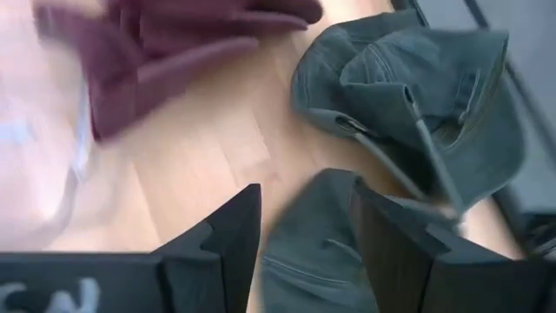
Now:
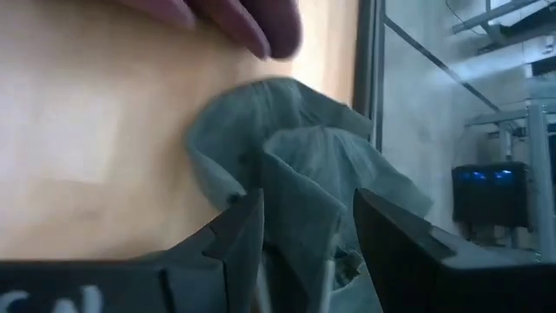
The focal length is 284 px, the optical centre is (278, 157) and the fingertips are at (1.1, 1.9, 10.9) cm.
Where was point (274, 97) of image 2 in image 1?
[329, 47]
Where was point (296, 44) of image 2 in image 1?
[320, 7]
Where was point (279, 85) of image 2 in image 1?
[326, 37]
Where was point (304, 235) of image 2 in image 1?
[395, 117]
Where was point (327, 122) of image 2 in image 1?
[377, 35]
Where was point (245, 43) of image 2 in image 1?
[290, 30]
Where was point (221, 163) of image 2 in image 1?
[321, 107]
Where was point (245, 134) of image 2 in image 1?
[324, 82]
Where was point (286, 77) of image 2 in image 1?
[328, 27]
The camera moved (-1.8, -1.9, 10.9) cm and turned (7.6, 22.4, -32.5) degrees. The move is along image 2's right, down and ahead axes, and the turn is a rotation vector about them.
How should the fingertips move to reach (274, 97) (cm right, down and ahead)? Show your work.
Match in image 1: (329, 47)
Lens distortion: small
Without the rotation = (329, 47) rotated by (-7.6, -22.4, 32.5) degrees = (261, 101)
Disparity in x = 261 - 274 = -13 px
Pixels from centre = 261 - 278 = -17 px
Depth = (focal length * move right - pixels from centre * move ahead) / disparity = (284 * (-1.8) - (-17) * 10.9) / (-13) = (-511.2 - (-185.3)) / (-13) = -325.9 / (-13) = 25.1 cm
Right of the camera = (x - centre x) * depth / focal length = (274 - 278) * 25.1 / 284 = -0.4 cm
Down from the camera = (y - centre y) * depth / focal length = (97 - 157) * 25.1 / 284 = -5.3 cm
Offset = (right, down, depth) - fingertips = (-0.4, -5.3, 25.1) - (1.1, 1.9, 10.9) = (-1.5, -7.2, 14.2) cm
Would the fingertips close on that exact spot? no
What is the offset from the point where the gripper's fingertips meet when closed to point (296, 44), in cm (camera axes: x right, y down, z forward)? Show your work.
Match in image 1: (320, 7)
Lens distortion: small, but there's too little parallax to triangulate reliably
Depth ≈ 23.3 cm
Right of the camera = (x - centre x) * depth / focal length = (296 - 278) * 23.3 / 284 = 1.5 cm
Down from the camera = (y - centre y) * depth / focal length = (44 - 157) * 23.3 / 284 = -9.3 cm
Offset = (right, down, depth) - fingertips = (1.5, -9.3, 23.3) - (1.1, 1.9, 10.9) = (0.4, -11.2, 12.4) cm
Would the fingertips close on that exact spot? no
